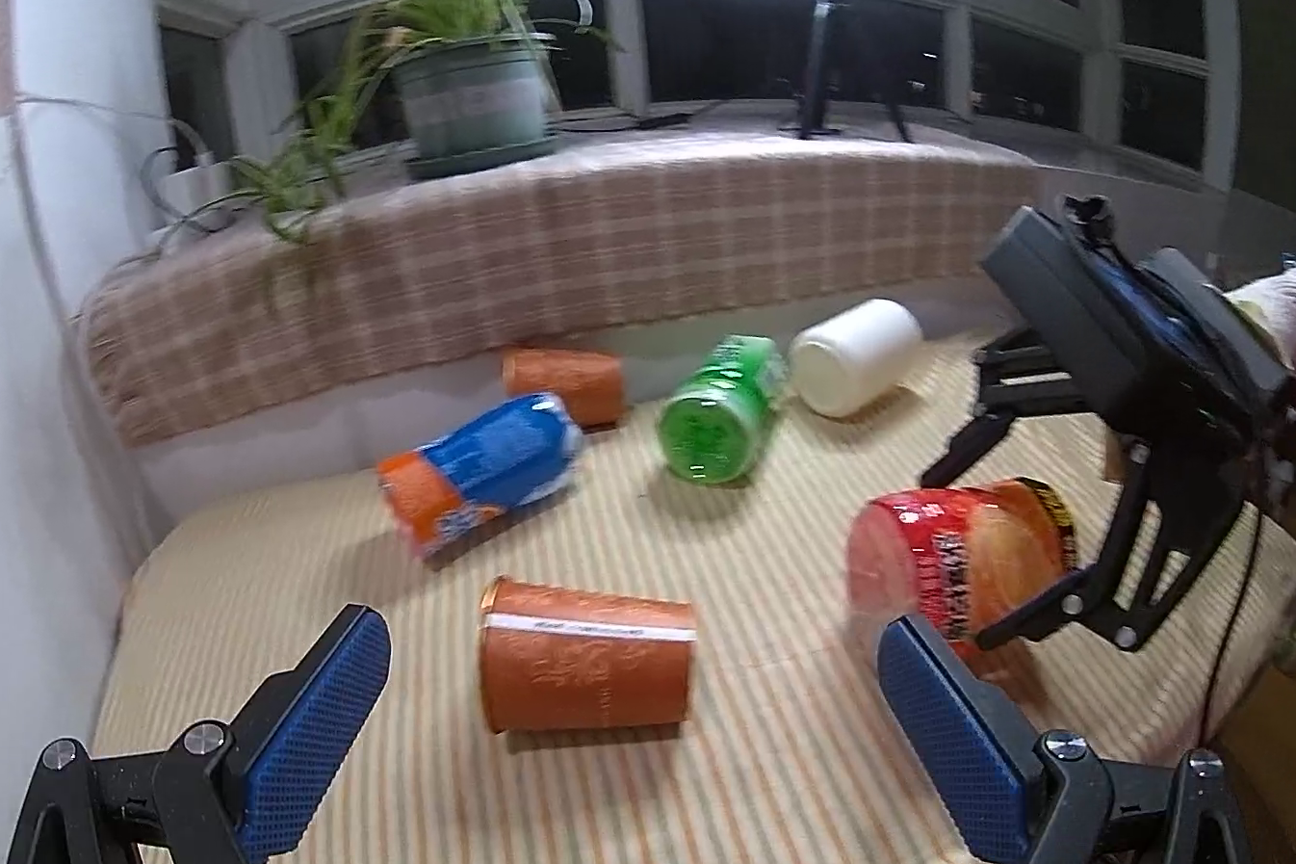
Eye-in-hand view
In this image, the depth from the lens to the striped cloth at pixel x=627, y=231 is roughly 0.42 m.
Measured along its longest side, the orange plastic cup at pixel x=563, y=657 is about 0.08 m.
